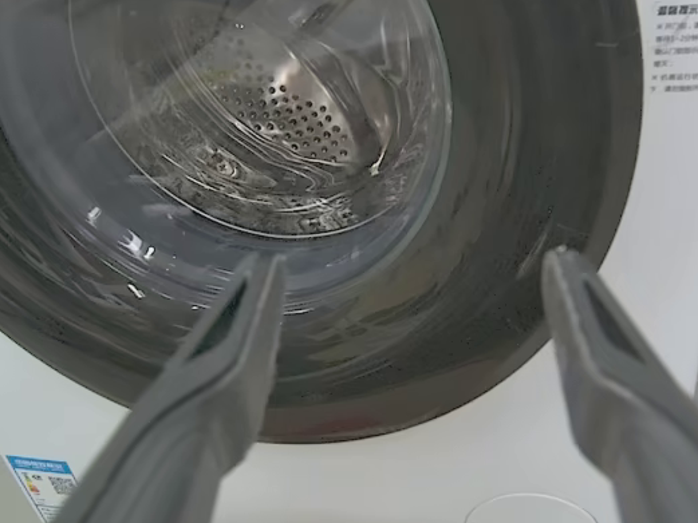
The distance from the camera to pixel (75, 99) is 456 millimetres.
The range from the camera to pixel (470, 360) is 410 millimetres.
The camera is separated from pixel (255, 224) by 486 millimetres.
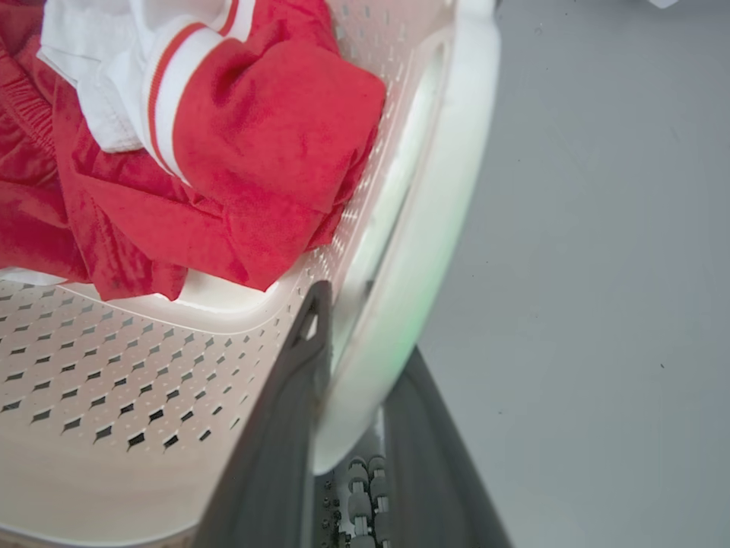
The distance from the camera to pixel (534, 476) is 412 millimetres.
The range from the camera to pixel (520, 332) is 399 millimetres.
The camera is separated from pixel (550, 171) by 386 millimetres.
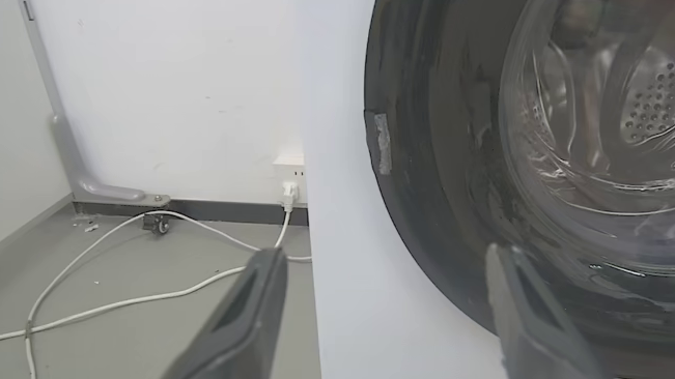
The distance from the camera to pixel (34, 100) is 1101 millimetres.
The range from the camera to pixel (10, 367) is 844 millimetres.
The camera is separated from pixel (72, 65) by 1111 millimetres.
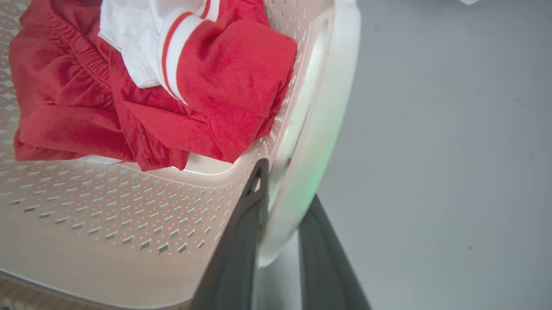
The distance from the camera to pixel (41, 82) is 173 millimetres.
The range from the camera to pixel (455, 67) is 324 millimetres.
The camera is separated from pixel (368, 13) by 315 millimetres.
